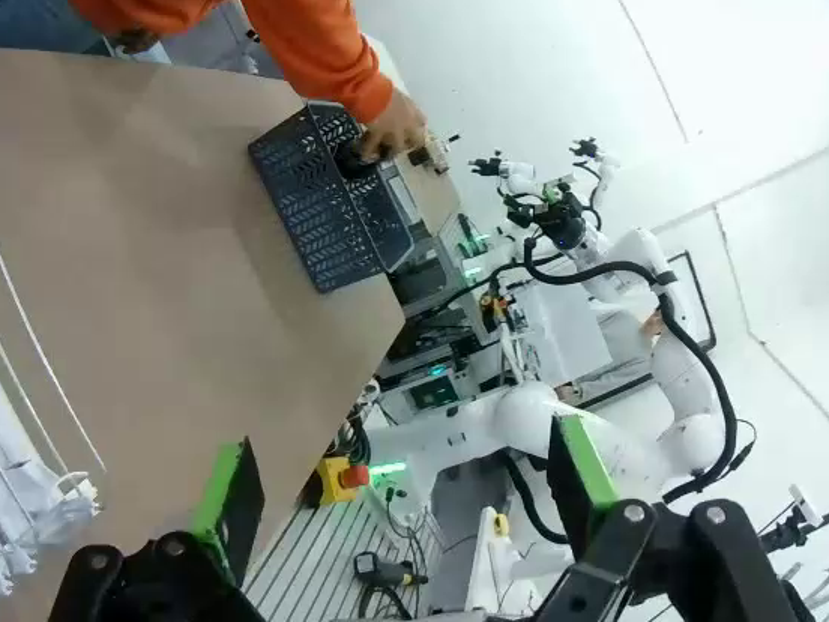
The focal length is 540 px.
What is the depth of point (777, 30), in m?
3.115
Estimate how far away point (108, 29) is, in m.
0.622
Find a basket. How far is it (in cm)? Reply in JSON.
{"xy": [347, 230], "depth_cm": 83.8}
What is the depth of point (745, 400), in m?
3.235
